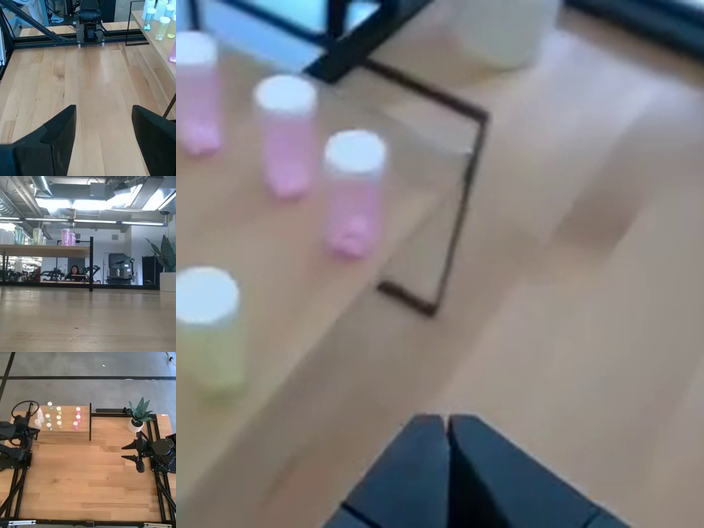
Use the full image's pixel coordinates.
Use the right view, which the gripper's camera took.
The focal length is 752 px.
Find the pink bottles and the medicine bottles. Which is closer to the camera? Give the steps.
Pink bottles: pixel (290, 133), depth ~ 35.6 cm
Medicine bottles: pixel (205, 325), depth ~ 27.4 cm
Compare the depths: 27.4 < 35.6
Closer to the camera: medicine bottles
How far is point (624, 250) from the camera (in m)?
0.585
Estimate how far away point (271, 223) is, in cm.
38.3
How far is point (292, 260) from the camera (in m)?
0.370
